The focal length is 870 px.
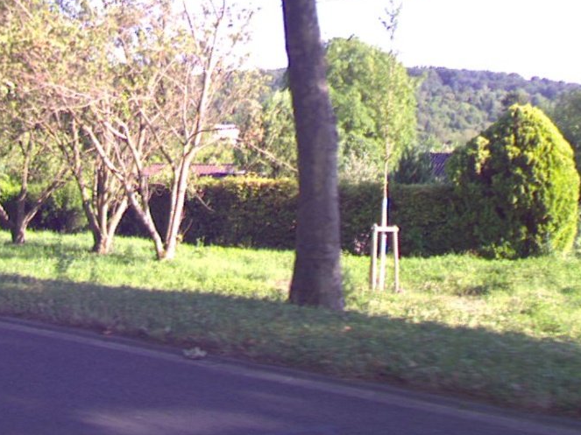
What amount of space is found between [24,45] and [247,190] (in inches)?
500

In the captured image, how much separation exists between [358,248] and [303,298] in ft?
32.3

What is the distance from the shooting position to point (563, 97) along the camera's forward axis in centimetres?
2982

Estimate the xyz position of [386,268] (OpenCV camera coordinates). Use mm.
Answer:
(2200, 1138, 21347)

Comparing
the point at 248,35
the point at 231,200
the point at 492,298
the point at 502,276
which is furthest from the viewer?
the point at 231,200

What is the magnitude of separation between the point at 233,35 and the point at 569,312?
12058 mm

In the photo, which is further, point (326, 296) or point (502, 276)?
point (502, 276)

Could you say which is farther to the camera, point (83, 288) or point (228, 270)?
point (228, 270)

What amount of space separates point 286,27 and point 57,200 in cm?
2577

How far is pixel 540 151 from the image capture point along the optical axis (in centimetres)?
2359

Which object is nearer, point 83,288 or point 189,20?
point 83,288

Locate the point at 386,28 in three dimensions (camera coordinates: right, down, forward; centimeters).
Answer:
(204, -405, 1942)

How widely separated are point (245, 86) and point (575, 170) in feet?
29.7

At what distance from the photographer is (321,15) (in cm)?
848

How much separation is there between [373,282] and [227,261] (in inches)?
178

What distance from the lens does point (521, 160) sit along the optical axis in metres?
23.8

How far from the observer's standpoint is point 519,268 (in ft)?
64.6

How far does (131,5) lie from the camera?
2272 centimetres

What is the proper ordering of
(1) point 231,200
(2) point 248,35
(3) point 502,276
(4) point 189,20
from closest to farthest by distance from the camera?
(3) point 502,276
(4) point 189,20
(2) point 248,35
(1) point 231,200

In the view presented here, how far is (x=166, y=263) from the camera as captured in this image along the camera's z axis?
22.1 metres

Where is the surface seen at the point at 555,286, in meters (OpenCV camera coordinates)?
(5.01, 1.26, 17.98)

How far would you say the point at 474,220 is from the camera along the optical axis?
24.6 meters

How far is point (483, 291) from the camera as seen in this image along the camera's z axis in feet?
62.7
